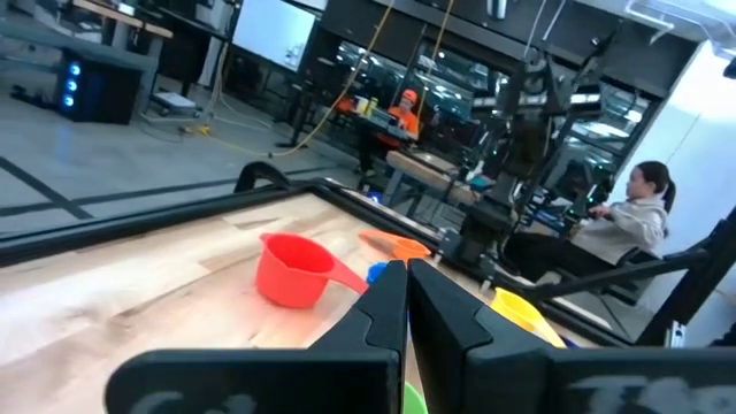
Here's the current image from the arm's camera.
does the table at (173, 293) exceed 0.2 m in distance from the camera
Yes
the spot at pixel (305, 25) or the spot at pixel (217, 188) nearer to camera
The spot at pixel (217, 188), it seems.
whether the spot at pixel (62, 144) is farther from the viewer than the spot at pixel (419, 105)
No
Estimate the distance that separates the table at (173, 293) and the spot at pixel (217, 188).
They're about 2.70 m apart.
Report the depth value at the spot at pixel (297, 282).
About 0.40 m.
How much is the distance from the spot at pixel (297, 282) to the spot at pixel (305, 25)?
Straight line: 3.91 m.
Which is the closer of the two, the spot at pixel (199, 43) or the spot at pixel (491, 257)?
The spot at pixel (491, 257), by the look of it.
